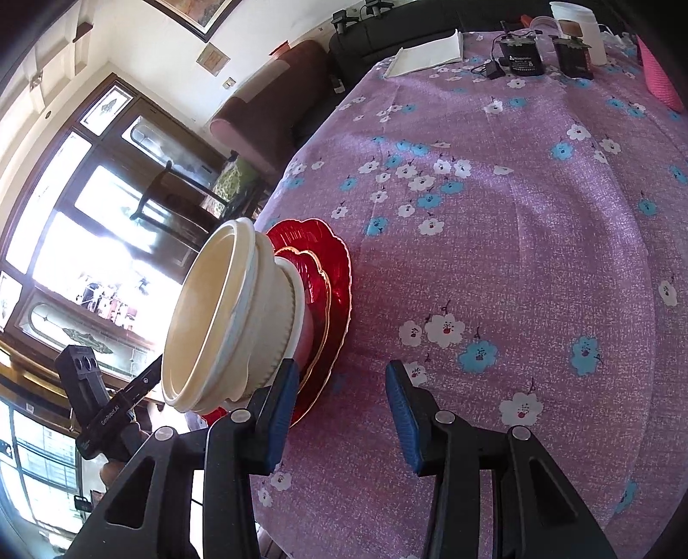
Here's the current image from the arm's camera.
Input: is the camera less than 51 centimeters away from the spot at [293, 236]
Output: Yes
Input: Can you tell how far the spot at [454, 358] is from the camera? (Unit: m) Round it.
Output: 0.15 meters
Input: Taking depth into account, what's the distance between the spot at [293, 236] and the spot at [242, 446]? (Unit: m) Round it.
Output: 0.20 meters
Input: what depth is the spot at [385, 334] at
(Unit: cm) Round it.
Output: 19 centimeters
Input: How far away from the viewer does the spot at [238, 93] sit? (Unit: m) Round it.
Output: 0.97 meters
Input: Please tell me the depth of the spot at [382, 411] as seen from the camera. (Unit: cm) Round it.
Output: 16 centimeters
